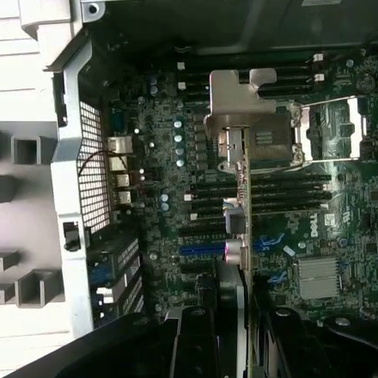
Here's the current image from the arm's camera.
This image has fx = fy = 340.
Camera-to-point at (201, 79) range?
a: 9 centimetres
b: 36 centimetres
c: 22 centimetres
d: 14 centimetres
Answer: b
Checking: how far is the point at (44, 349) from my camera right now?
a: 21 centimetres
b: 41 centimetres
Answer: b
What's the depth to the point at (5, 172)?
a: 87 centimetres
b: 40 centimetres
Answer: b
